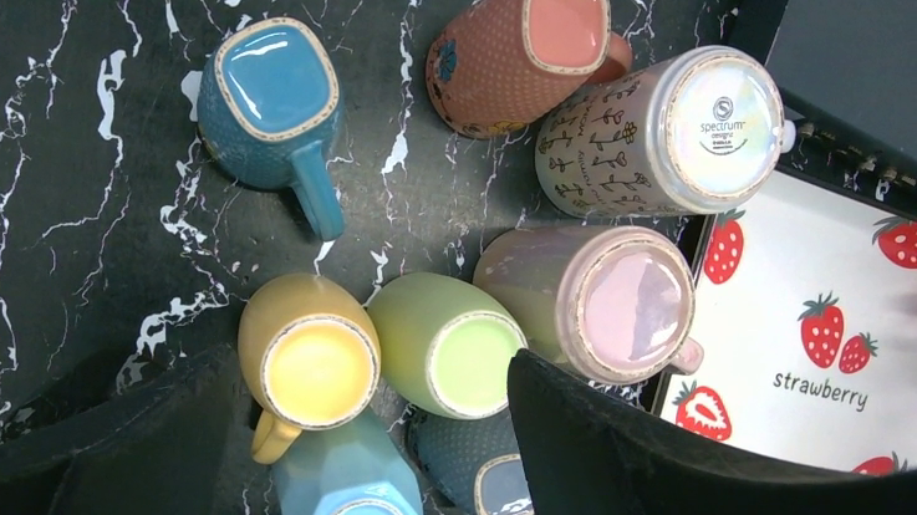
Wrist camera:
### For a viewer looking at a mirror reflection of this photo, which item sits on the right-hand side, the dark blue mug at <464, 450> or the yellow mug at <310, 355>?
the yellow mug

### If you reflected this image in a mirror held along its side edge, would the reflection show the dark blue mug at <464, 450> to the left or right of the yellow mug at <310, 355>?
left

